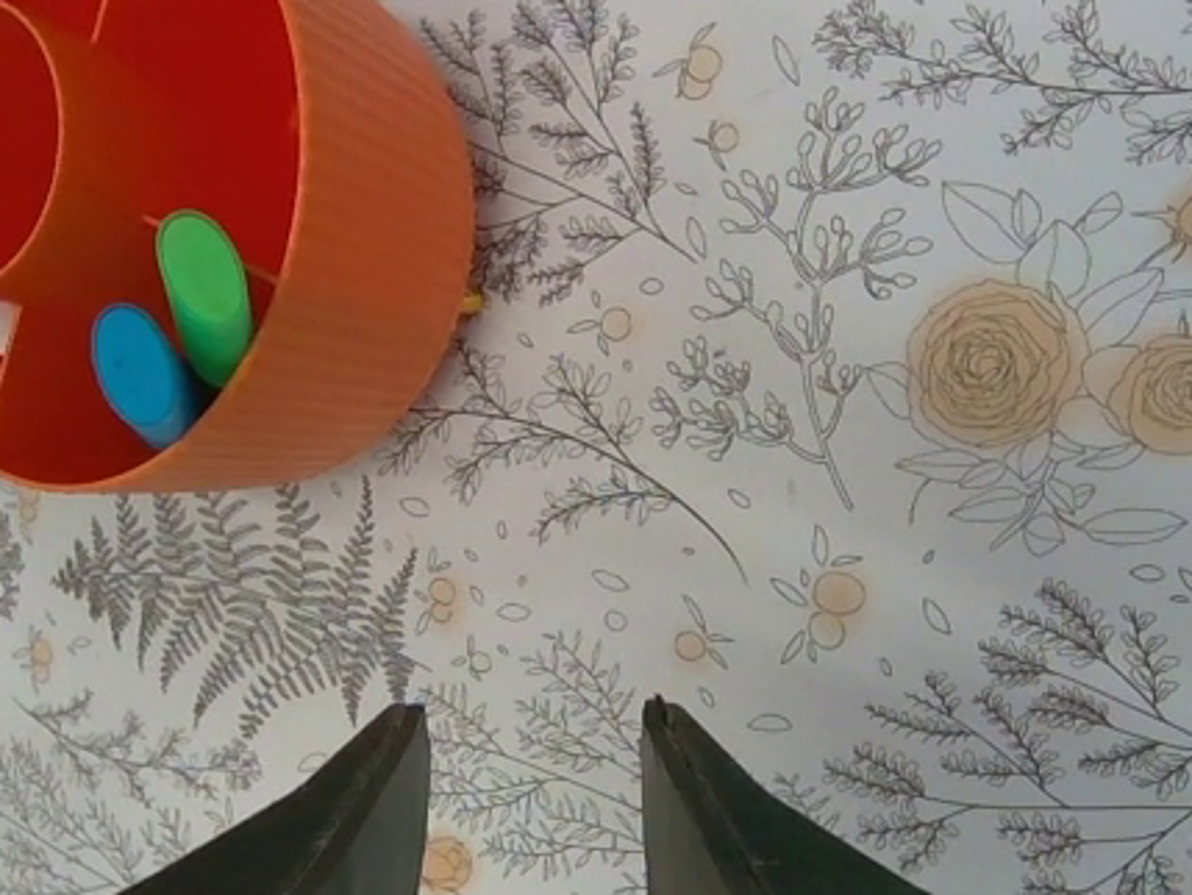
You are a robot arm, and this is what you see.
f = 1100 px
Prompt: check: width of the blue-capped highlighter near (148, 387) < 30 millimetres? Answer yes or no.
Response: Yes.

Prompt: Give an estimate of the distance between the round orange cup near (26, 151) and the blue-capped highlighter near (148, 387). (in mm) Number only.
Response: 94

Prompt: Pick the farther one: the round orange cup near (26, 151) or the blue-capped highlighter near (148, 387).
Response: round orange cup

